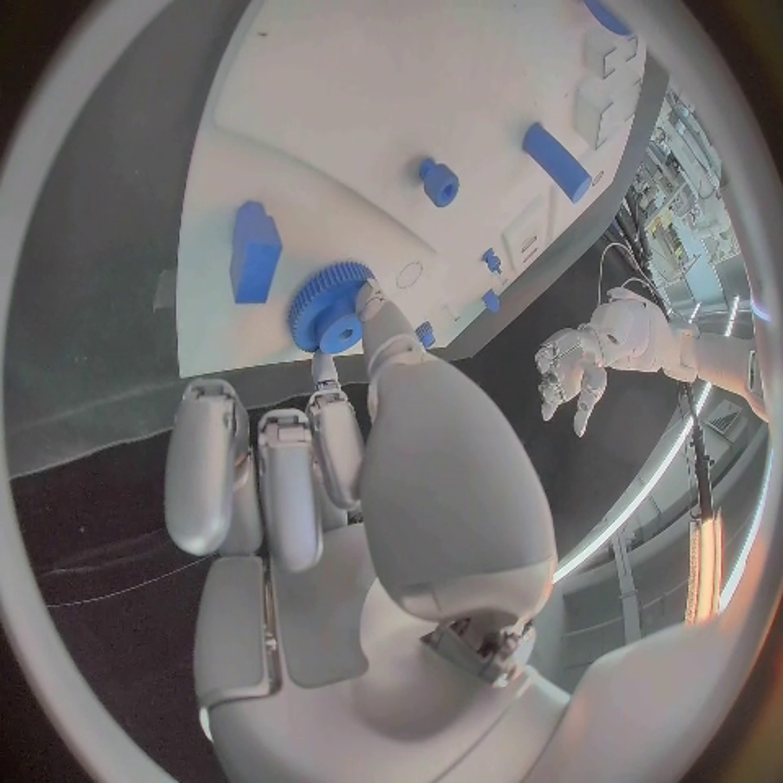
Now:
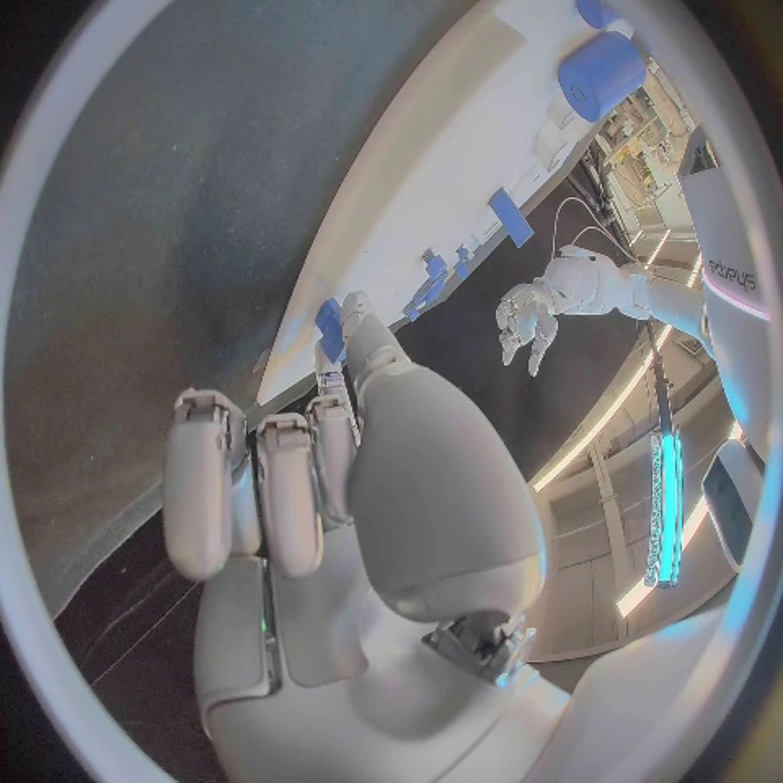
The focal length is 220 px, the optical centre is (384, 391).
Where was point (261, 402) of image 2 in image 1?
[187, 371]
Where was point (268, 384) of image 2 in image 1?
[185, 338]
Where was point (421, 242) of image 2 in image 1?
[415, 118]
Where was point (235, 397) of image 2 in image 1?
[141, 339]
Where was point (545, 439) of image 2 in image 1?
[570, 525]
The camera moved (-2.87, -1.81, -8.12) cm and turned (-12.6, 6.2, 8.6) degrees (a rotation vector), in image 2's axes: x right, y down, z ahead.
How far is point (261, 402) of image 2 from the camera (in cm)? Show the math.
Match in image 1: (187, 371)
Lens distortion: too large to triangulate
Estimated depth ≈ 16.8 cm
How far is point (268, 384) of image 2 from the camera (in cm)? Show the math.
Match in image 1: (185, 338)
Lens distortion: too large to triangulate
Estimated depth ≈ 14.9 cm
